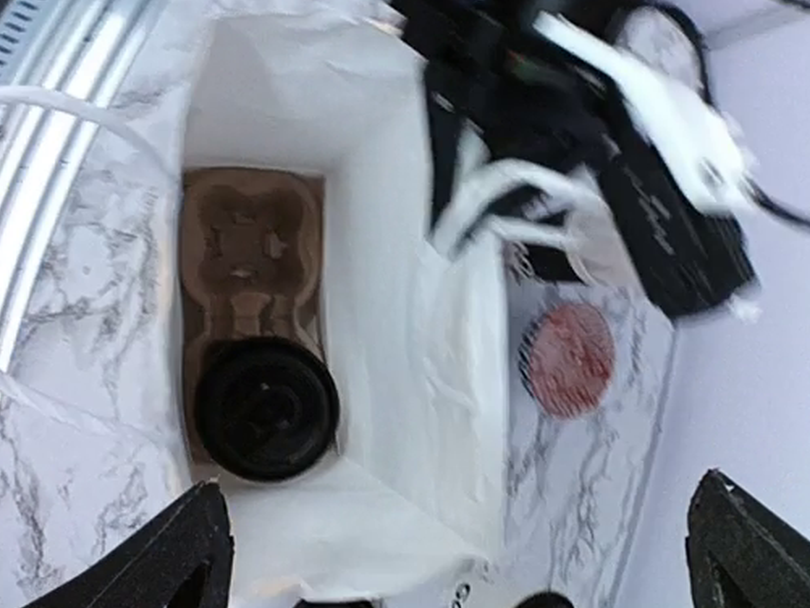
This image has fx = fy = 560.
In the image from the wrist camera, what shift lines the gripper up on the black-lidded white paper cup at <489, 603> in mm?
31 right, 404 down
Q: lateral offset of the black lid at <265, 409> from the end effector's fingertips. (Unit: mm)
117 left
